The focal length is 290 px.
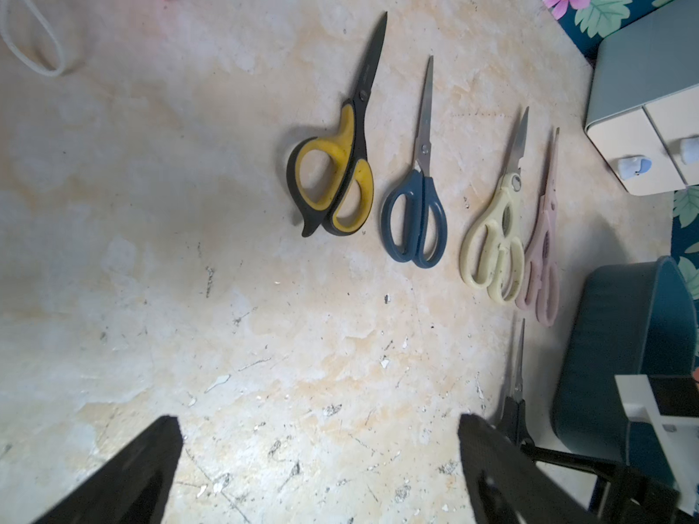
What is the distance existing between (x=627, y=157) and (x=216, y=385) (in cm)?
55.2

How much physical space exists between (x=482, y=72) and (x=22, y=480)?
0.424 metres

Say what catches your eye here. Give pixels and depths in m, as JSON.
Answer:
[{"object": "cream shears", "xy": [494, 245], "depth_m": 0.285}, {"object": "yellow-black scissors", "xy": [341, 177], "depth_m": 0.195}, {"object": "pale-pink shears", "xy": [542, 253], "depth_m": 0.347}, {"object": "dark-blue scissors", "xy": [416, 222], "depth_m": 0.233}]

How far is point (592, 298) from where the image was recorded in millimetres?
384

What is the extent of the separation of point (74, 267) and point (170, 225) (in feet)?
0.151

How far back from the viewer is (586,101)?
1.378ft

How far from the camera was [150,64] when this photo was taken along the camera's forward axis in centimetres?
14.8

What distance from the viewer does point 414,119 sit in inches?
9.85

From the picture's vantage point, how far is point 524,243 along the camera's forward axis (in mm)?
333

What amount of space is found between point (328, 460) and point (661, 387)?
252 mm

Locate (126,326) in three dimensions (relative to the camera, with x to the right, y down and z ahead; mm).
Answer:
(-114, 31, 140)

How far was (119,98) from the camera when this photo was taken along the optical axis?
0.140m

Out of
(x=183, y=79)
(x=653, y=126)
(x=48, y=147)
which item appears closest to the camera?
(x=48, y=147)

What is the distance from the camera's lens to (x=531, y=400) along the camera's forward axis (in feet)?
1.099

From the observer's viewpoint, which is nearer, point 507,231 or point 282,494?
point 282,494

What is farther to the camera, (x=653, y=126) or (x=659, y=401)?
(x=653, y=126)

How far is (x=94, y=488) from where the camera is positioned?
0.193ft

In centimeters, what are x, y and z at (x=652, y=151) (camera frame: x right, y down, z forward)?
(38.0, -13.0, 40.7)
